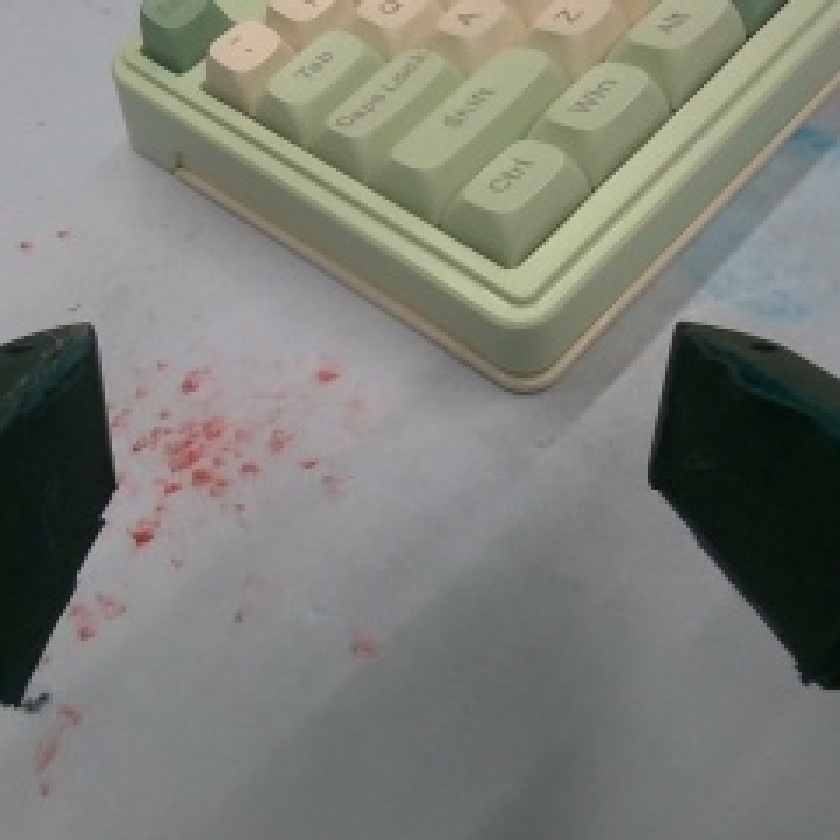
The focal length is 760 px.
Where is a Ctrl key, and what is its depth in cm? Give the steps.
Position in the image: (519, 197)
Edges: (473, 246), (564, 154)
Apparent span = √((564 − 473)² + (246 − 154)²) = 129 px
Actual span ≈ 2.2 cm
Depth = focal length × actual span / apparent span = 760 × 2.2 / 129 = 13.0 cm
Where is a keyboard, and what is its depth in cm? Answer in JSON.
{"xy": [488, 148], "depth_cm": 14.3}
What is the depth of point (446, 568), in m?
0.133
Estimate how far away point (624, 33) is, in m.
0.151
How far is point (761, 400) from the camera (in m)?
0.082
